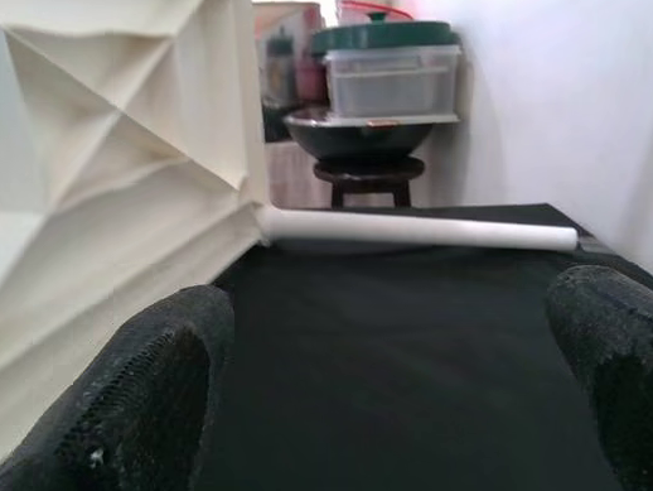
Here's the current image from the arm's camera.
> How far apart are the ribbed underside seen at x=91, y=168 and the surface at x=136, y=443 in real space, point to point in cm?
33.0
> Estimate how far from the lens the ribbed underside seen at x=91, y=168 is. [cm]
35.6
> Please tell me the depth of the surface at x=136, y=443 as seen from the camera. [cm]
6.5
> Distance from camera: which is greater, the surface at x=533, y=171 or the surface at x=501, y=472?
surface at x=533, y=171
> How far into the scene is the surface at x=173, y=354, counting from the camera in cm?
7.5
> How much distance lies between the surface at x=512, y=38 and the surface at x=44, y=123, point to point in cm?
82.0
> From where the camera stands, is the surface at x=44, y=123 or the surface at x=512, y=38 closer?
surface at x=44, y=123
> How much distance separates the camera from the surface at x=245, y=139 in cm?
57.9
